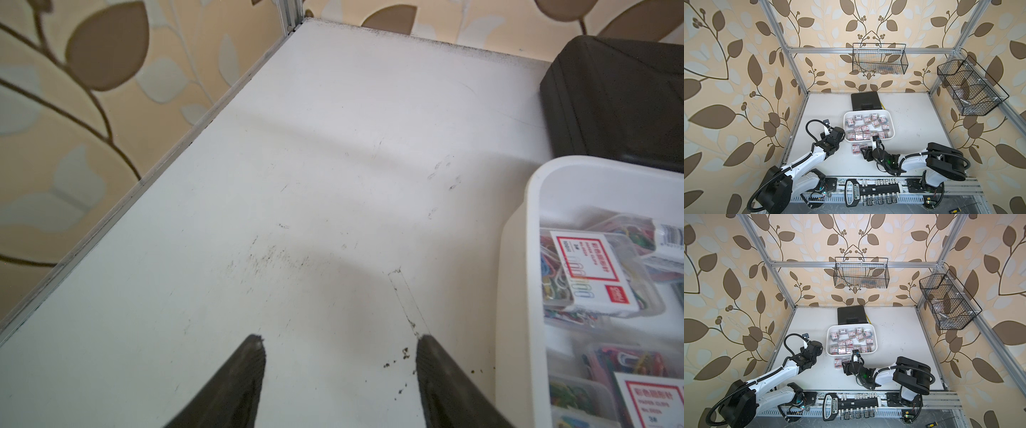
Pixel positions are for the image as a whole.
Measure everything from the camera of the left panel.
Align with the black case located at (x=610, y=93): left or right?
right
How far is the black case located at (x=610, y=93) in front of your fingers, counting only the direction they point?
189 mm
Up or down, and how much, to bring the fingers in line with the black case located at (x=610, y=93) in the wrist camera picture?
up by 81 mm
